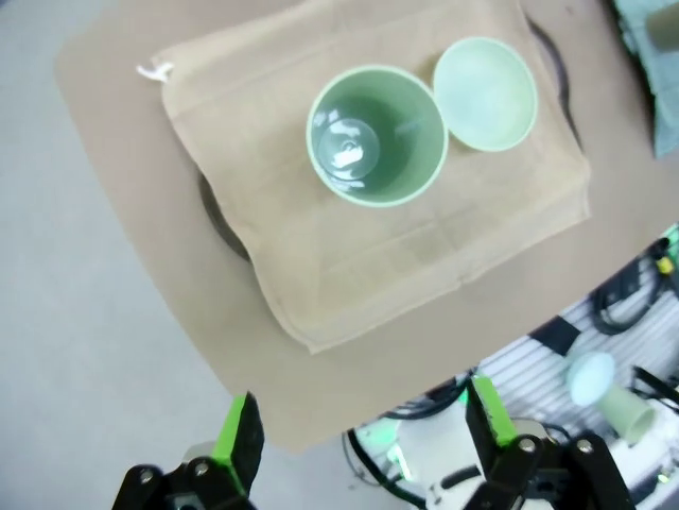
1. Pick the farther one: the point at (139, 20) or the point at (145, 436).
point at (145, 436)
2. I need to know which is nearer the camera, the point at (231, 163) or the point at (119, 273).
point at (231, 163)
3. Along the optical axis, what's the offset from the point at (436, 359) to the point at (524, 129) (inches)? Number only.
-4.3
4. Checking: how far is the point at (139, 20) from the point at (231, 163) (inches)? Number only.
8.0
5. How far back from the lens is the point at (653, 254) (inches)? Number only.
23.4
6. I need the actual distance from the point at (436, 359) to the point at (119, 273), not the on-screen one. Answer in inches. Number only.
38.3
